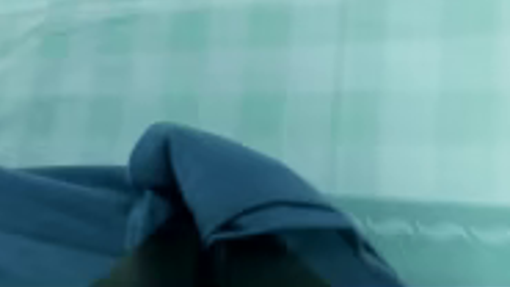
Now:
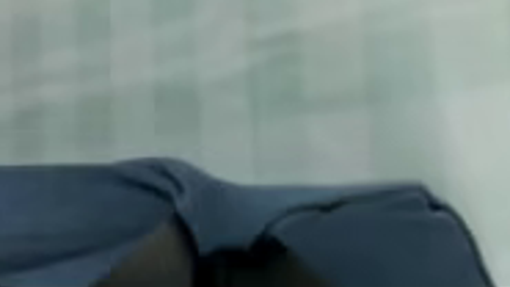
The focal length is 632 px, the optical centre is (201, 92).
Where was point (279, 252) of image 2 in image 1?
on the gripper
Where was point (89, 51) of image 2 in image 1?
out of view
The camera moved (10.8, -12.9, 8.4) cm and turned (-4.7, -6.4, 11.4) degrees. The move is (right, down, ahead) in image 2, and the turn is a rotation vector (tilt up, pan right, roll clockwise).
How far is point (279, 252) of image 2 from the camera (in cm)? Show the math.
Match in image 1: it moves with the camera, so can't triangulate
Estimated depth ≈ 15.1 cm
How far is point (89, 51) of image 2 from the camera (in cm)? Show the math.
Match in image 1: out of view, so can't triangulate
Estimated depth ≈ 49.5 cm
